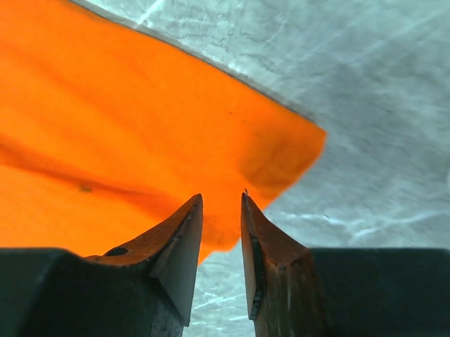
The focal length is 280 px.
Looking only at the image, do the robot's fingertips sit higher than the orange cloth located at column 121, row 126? no
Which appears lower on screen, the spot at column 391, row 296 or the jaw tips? the spot at column 391, row 296
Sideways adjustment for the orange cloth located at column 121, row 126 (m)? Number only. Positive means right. -0.059
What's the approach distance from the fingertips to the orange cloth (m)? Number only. 0.041
